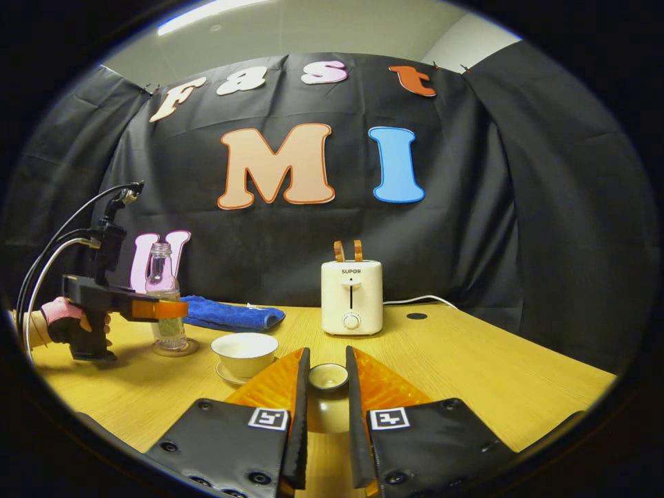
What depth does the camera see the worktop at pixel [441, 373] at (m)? 0.229 metres.
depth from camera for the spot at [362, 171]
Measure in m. 0.678 metres.
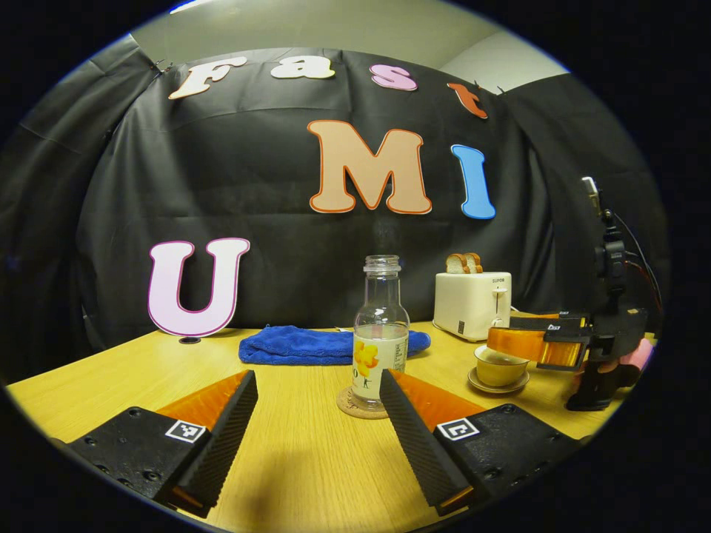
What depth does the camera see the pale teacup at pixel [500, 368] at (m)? 0.211 metres.
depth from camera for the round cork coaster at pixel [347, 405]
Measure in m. 0.228 metres.
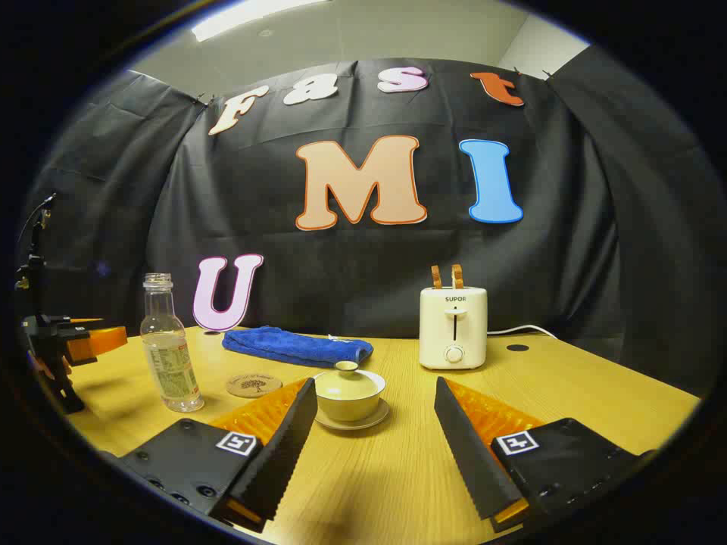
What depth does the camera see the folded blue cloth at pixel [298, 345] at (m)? 0.495 metres.
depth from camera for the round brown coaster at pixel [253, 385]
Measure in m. 0.326 metres.
